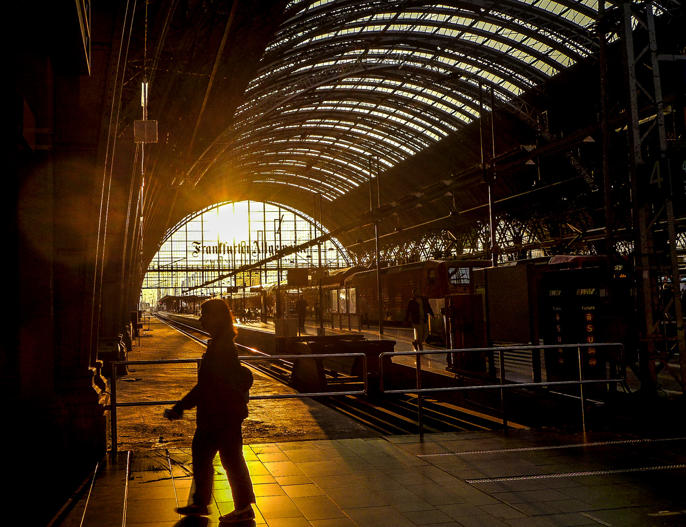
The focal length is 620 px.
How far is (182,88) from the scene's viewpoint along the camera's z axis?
17797 millimetres

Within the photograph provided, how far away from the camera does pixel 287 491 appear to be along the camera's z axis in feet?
15.9

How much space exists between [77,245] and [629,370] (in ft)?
37.1

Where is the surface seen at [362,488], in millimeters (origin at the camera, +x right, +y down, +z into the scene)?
(153, 1789, 4906)

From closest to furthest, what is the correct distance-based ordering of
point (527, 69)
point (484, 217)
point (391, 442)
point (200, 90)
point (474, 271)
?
point (391, 442)
point (474, 271)
point (200, 90)
point (527, 69)
point (484, 217)

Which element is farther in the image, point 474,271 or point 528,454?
point 474,271

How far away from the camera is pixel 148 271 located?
239 ft

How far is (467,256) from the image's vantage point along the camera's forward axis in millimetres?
31797

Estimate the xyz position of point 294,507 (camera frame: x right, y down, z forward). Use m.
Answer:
(-0.35, 1.76, 4.44)

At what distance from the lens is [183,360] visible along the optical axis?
259 inches

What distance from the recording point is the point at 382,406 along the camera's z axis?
13.5 metres

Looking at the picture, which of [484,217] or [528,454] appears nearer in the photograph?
[528,454]

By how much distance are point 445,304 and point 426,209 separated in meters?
35.2

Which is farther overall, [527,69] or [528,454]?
[527,69]

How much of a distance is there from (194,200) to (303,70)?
104 ft

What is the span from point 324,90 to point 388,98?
14.6ft

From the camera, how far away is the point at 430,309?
16.6m

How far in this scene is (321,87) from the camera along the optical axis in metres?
34.1

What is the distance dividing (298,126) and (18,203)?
128ft

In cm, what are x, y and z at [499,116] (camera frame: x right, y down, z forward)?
(866, -814, 3422)

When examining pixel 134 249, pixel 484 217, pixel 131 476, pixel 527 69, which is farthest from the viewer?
pixel 484 217

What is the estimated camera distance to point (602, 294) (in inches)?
378

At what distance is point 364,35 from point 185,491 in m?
26.2
